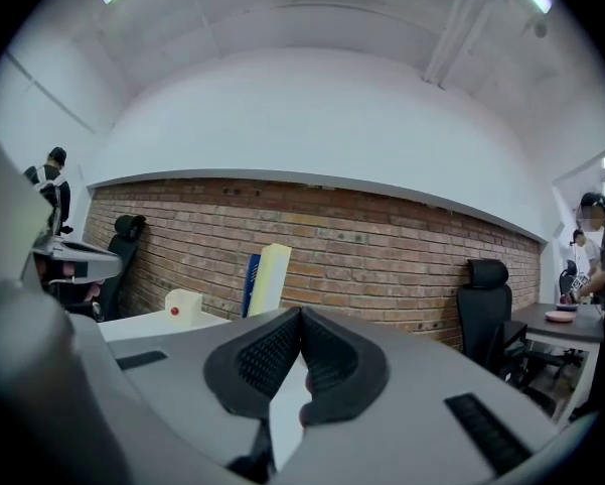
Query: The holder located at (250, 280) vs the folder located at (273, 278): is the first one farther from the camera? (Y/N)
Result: Y
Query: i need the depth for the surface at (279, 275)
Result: 28.6 cm
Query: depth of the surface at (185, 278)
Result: 69.9 cm
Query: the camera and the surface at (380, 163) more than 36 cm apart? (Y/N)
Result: Y
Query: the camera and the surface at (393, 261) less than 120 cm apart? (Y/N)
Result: Y
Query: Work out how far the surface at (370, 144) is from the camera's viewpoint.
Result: 61.9 cm
